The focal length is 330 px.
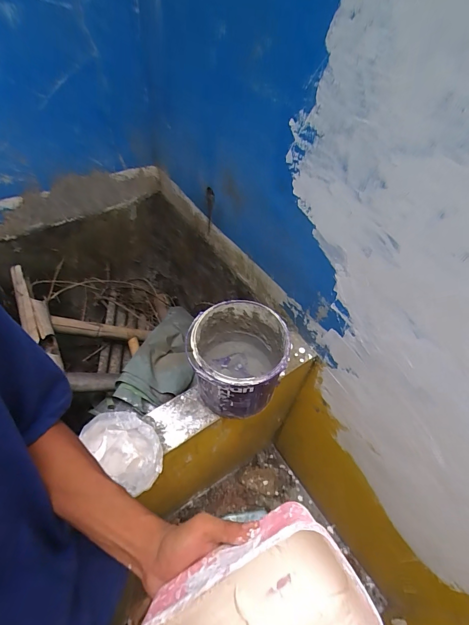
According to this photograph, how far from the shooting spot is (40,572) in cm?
32.3

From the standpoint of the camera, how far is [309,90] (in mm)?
509

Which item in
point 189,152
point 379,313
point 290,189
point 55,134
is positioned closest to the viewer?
point 379,313

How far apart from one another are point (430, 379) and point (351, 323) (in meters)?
0.170

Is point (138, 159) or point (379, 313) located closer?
point (379, 313)

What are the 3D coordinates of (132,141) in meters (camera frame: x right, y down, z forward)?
(-0.365, -0.611, 1.170)

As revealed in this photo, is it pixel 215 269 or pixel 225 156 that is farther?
pixel 215 269

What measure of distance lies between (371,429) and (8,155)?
117.6 centimetres

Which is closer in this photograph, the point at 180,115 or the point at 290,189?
the point at 290,189

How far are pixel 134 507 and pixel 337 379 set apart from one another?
56.0 centimetres

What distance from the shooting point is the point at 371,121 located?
436 millimetres

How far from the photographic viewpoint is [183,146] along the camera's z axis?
1.068m

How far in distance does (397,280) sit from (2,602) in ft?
1.958

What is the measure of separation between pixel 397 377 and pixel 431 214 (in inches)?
11.89

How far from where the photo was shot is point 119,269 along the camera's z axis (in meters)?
1.338

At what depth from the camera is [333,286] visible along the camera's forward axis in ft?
2.151

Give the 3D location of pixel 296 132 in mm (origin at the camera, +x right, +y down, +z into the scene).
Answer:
(107, -312, 570)

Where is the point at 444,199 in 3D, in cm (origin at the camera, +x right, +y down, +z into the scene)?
(26.1, -14.1, 40.9)

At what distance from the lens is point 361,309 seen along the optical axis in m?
0.616

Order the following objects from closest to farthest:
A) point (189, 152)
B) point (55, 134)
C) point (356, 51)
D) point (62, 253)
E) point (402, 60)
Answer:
point (402, 60), point (356, 51), point (55, 134), point (189, 152), point (62, 253)

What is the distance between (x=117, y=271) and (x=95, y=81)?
25.36 inches

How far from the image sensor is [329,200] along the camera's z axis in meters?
0.567

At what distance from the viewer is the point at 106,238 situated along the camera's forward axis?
1223 mm
